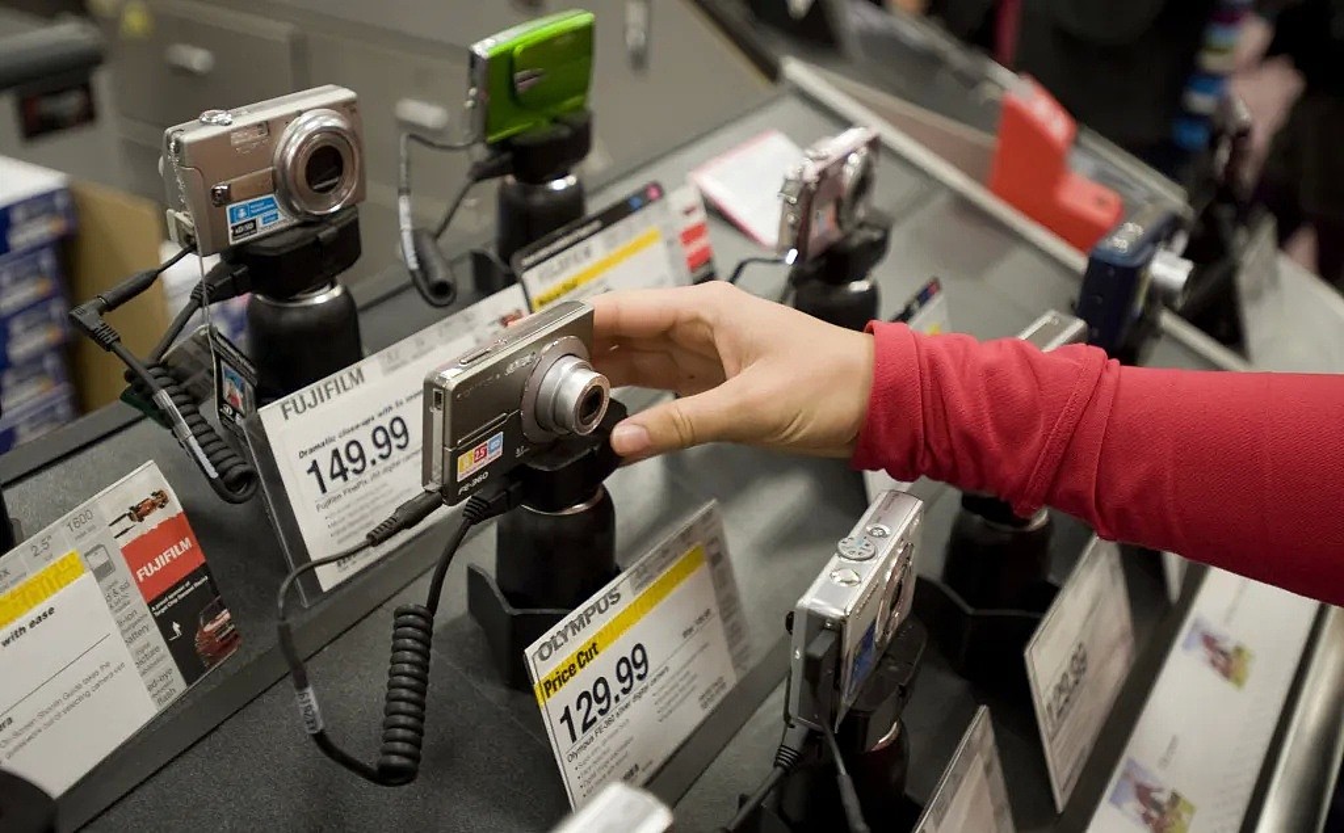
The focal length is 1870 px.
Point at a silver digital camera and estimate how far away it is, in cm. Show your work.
Position in the image: (853, 610)
Opposite edges: (802, 723), (904, 495)
Apparent size = √((904 − 802)² + (723 − 495)²) = 250 px
Physical size ≈ 9.5 cm
Distance = focal length × physical size ÷ apparent size = 1870 × 9.5 ÷ 250 = 71.1 cm
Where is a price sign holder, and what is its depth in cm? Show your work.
Position in the image: (357, 444)
Opposite edges: (282, 546), (508, 287)
Apparent size = √((508 − 282)² + (546 − 287)²) = 344 px
Physical size ≈ 15.4 cm
Distance = focal length × physical size ÷ apparent size = 1870 × 15.4 ÷ 344 = 83.7 cm
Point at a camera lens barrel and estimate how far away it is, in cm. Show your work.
Position in the image: (318, 164)
Opposite edges: (311, 215), (326, 109)
Apparent size = √((326 − 311)² + (215 − 109)²) = 107 px
Physical size ≈ 4.8 cm
Distance = focal length × physical size ÷ apparent size = 1870 × 4.8 ÷ 107 = 83.9 cm
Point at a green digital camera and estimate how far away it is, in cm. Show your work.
Position in the image: (530, 74)
Opposite edges: (474, 125), (592, 21)
Apparent size = √((592 − 474)² + (125 − 21)²) = 157 px
Physical size ≈ 8.2 cm
Distance = focal length × physical size ÷ apparent size = 1870 × 8.2 ÷ 157 = 97.7 cm
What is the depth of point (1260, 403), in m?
0.80
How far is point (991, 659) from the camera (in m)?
0.90
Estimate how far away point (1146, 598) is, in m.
0.99
